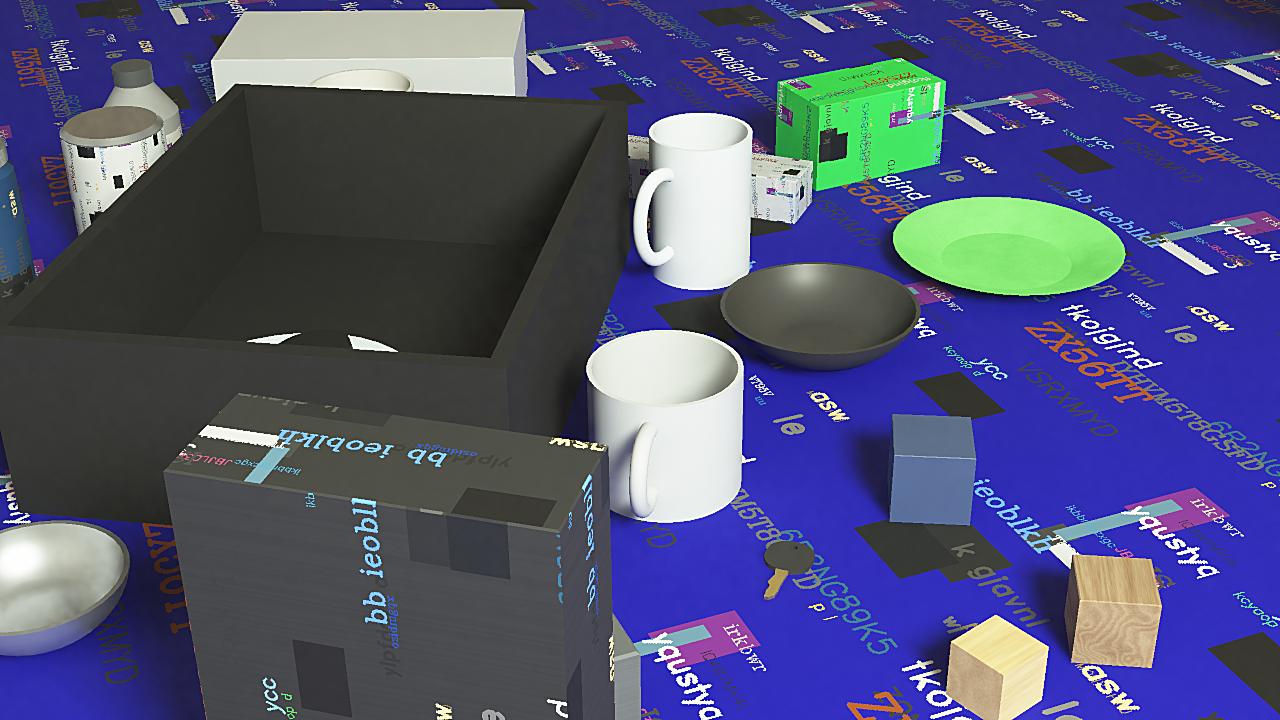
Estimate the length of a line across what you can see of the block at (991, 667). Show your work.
Actual size ≈ 4.7 cm
Edges: (949, 662), (1044, 674)
Apparent size = √((1044 - 949)² + (674 - 662)²) = 96 px
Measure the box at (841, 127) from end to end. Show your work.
Actual size ≈ 14.0 cm
Edges: (776, 140), (943, 107)
Apparent size = √((943 - 776)² + (140 - 107)²) = 170 px
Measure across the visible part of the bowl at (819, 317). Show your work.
Actual size ≈ 13.2 cm
Edges: (723, 317), (919, 317)
Apparent size = 919 - 723 = 196 px
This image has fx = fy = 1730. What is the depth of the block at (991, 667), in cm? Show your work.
Distance from the camera = focal length × actual size / apparent size = 1730 × 4.7 / 96 = 84.7 cm
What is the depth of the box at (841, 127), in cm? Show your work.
Distance from the camera = focal length × actual size / apparent size = 1730 × 14.0 / 170 = 142.5 cm
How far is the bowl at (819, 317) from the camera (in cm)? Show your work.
Distance from the camera = focal length × actual size / apparent size = 1730 × 13.2 / 196 = 116.5 cm
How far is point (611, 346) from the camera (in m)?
1.03
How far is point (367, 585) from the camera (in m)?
0.65
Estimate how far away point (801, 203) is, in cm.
136.3
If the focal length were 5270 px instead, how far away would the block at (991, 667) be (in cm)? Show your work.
Distance from the camera = focal length × actual size / apparent size = 5270 × 4.7 / 96 = 258.0 cm
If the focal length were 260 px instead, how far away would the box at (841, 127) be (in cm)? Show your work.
Distance from the camera = focal length × actual size / apparent size = 260 × 14.0 / 170 = 21.4 cm
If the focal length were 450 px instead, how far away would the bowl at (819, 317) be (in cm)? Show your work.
Distance from the camera = focal length × actual size / apparent size = 450 × 13.2 / 196 = 30.3 cm
